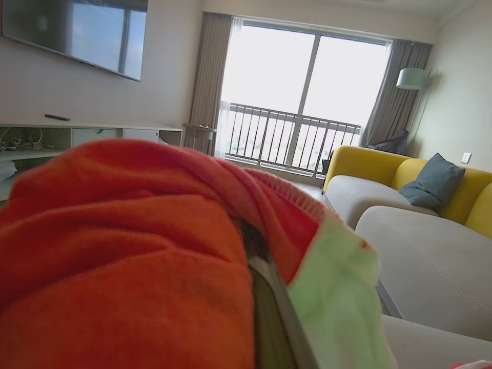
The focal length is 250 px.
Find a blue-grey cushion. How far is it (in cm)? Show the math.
Pixel: (432, 187)
Endpoints: (414, 205), (454, 164)
Size in pixels = √((454 − 414)² + (205 − 164)²) = 57 px
Physical size ≈ 33.0 cm
Distance = focal length × physical size ÷ size in pixels = 250 × 33.0 ÷ 57 = 144.7 cm
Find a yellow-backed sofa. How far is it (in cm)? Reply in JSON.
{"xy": [361, 159], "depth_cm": 250.1}
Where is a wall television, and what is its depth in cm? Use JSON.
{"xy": [74, 36], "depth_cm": 159.2}
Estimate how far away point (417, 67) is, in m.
2.936
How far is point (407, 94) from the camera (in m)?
3.004
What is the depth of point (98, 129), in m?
1.582
